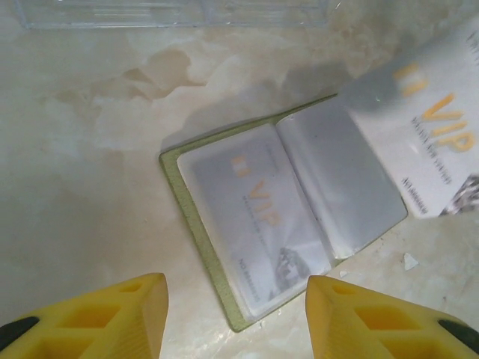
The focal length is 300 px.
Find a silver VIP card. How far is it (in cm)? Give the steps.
Pixel: (266, 237)
Endpoints: (224, 139), (292, 296)
Size in the image = √((292 − 224)² + (296 − 139)²) = 171 px
Real size ≈ 9.7 cm
Depth = focal length × real size / size in the image = 300 × 9.7 / 171 = 17.0 cm
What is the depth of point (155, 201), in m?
0.16
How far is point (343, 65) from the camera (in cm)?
22.5
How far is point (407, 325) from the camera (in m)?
0.07
